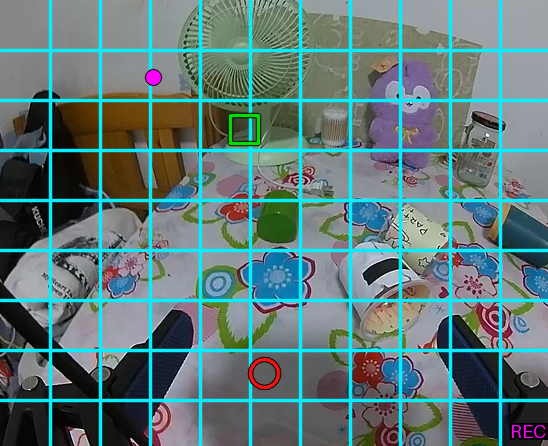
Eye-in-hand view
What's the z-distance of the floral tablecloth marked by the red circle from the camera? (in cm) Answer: 23.5 centimeters
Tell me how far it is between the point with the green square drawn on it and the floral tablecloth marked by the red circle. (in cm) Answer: 57.5 centimeters
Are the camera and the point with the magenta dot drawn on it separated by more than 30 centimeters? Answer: Yep
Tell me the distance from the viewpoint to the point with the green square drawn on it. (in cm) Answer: 68.3 centimeters
